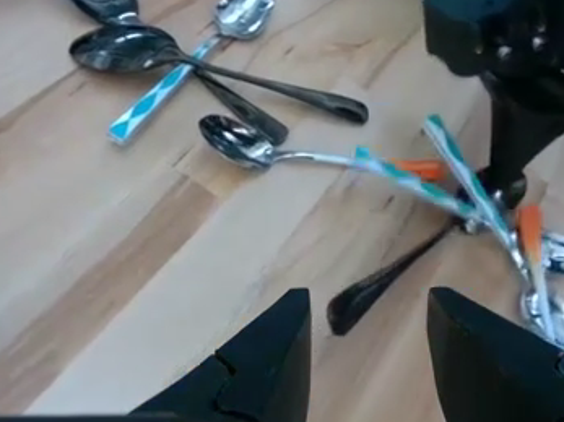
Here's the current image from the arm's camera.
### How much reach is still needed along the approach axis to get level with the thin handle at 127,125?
The thin handle at 127,125: 215 mm.

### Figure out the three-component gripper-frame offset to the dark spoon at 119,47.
Approximately 143 mm left, 45 mm up and 262 mm forward.

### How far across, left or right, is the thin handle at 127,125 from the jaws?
Looks like 126 mm left.

